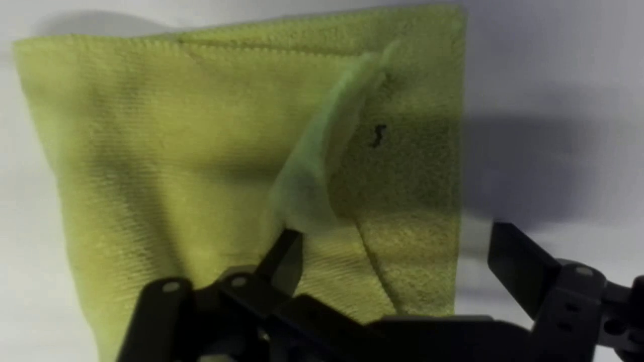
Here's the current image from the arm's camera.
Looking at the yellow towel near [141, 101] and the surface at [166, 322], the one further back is the yellow towel near [141, 101].
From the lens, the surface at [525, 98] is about 14.5 cm away.
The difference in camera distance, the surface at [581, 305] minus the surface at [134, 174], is -5.3 cm.
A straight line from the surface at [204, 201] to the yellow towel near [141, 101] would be 4.4 cm long.
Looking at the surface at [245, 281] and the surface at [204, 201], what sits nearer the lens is the surface at [245, 281].
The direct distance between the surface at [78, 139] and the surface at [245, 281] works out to 8.6 cm.
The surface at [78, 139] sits 13.7 cm from the camera.
